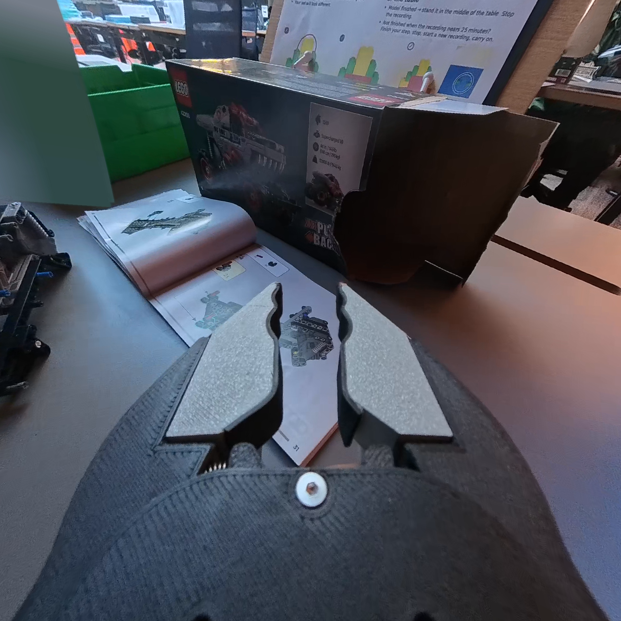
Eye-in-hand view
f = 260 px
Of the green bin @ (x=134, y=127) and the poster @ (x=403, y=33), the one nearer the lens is the poster.
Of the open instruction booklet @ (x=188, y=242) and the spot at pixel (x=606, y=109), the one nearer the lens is the open instruction booklet @ (x=188, y=242).
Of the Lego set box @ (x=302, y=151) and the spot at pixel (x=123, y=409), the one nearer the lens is the spot at pixel (x=123, y=409).
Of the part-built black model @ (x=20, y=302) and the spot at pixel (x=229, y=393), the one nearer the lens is the spot at pixel (x=229, y=393).
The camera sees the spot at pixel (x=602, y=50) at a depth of 117.4 centimetres.
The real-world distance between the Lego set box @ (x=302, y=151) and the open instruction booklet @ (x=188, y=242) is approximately 13.1 centimetres.
